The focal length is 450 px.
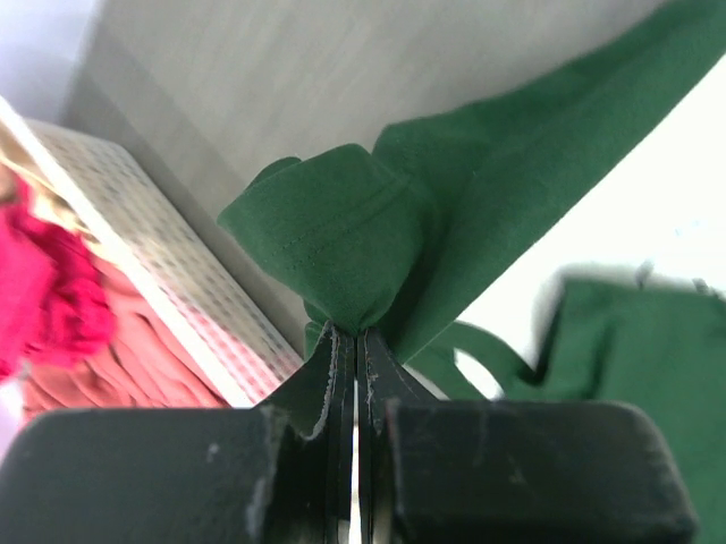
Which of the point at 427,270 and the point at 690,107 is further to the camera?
the point at 690,107

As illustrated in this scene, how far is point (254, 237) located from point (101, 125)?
1.154ft

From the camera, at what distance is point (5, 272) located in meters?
0.290

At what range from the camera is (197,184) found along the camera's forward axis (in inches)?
14.75

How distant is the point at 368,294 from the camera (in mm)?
144

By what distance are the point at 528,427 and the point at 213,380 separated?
0.877ft

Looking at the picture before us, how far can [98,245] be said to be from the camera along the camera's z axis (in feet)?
0.989

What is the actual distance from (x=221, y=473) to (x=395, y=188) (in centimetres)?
14.0

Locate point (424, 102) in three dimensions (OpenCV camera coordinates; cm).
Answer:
(3.8, -10.7, 27.6)

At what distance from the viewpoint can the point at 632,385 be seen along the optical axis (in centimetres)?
23.9

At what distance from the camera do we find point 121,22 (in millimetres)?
364

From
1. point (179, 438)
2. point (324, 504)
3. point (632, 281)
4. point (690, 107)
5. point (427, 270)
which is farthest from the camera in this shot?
point (632, 281)

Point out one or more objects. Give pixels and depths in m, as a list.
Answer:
- green shirt (342, 227): 0.149 m

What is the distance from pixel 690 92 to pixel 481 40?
4.30 inches

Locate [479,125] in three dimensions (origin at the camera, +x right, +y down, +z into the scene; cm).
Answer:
(6.3, -8.2, 24.4)

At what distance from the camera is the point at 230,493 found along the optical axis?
0.098 ft

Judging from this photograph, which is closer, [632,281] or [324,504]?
[324,504]

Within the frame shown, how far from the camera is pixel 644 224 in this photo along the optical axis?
23.6cm
